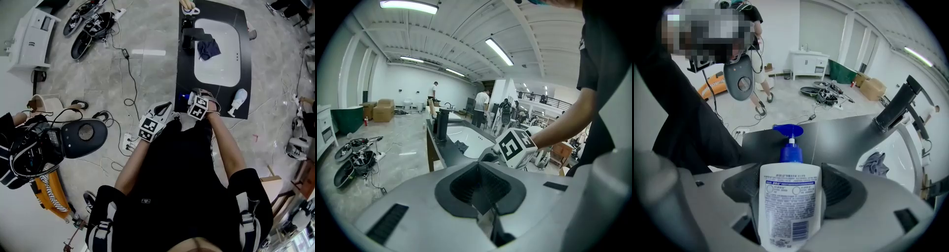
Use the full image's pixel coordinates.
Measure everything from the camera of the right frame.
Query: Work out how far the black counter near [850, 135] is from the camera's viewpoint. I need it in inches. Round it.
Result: Maybe 6 inches.
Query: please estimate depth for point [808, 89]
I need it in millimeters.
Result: I'd say 1547 millimeters.
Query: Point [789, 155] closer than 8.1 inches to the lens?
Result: Yes.
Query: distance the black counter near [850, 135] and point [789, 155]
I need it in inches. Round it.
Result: 6 inches
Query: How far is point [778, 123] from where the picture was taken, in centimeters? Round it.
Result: About 110 centimeters from the camera.
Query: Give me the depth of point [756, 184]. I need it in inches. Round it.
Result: Close to 3 inches.
